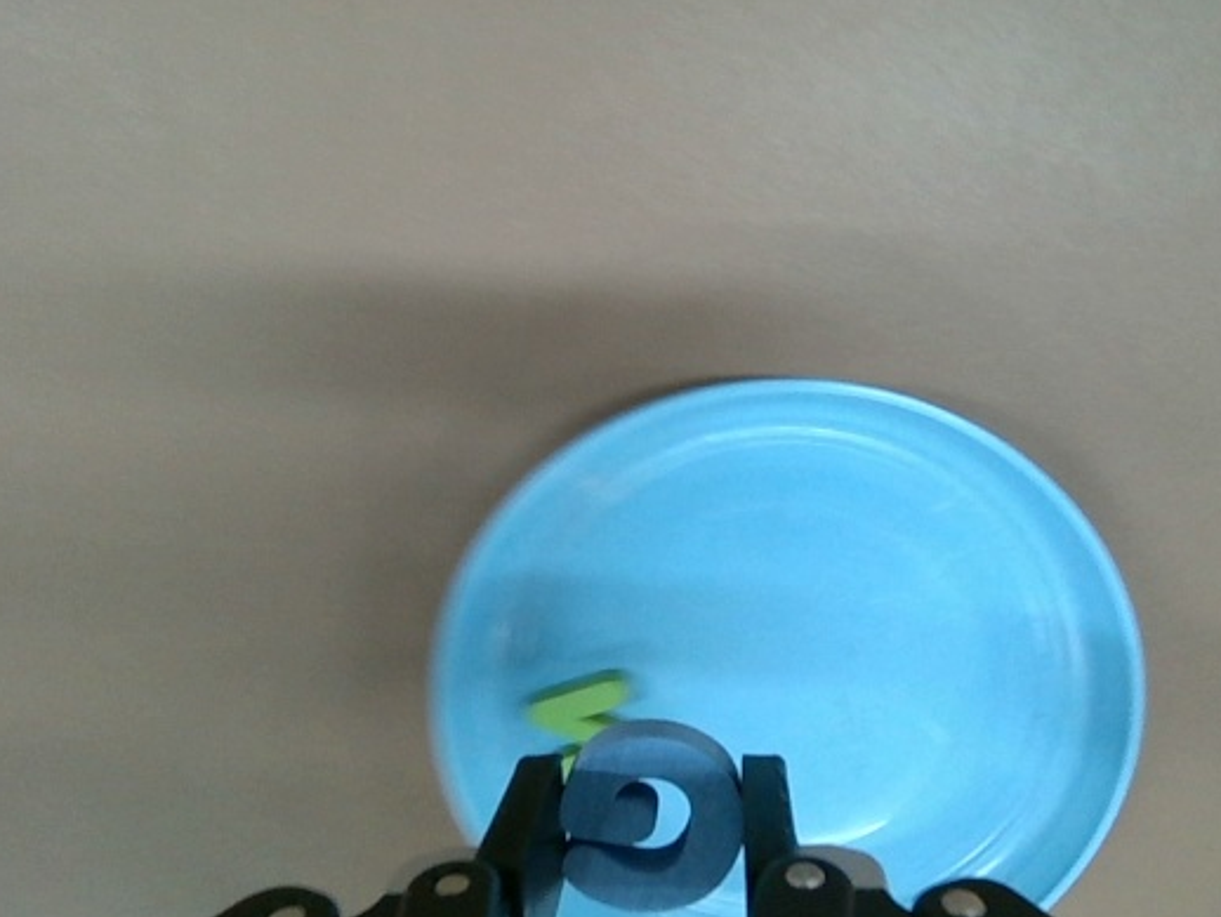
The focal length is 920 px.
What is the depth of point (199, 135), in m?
0.242
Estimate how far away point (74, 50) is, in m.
0.238
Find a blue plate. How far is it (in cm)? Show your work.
Location: (823, 576)
Edge pixels: (458, 577), (1143, 686)
Span in pixels = sqrt((1143 - 458)^2 + (686 - 577)^2) = 694 px
True span: about 18.8 cm
Depth = focal length * true span / span in pixels = 920 * 18.8 / 694 = 24.9 cm
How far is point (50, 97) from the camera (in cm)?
24.1
